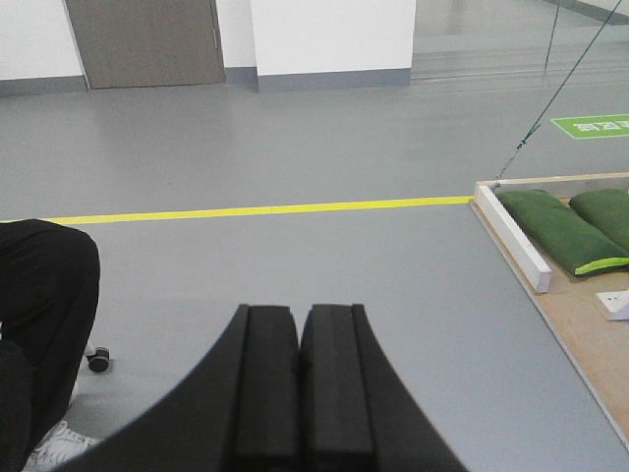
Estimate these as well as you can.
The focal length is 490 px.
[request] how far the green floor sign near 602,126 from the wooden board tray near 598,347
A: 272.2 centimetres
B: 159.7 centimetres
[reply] B: 159.7 centimetres
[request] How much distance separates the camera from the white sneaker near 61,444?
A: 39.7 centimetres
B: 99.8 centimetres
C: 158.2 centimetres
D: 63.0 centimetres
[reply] B: 99.8 centimetres
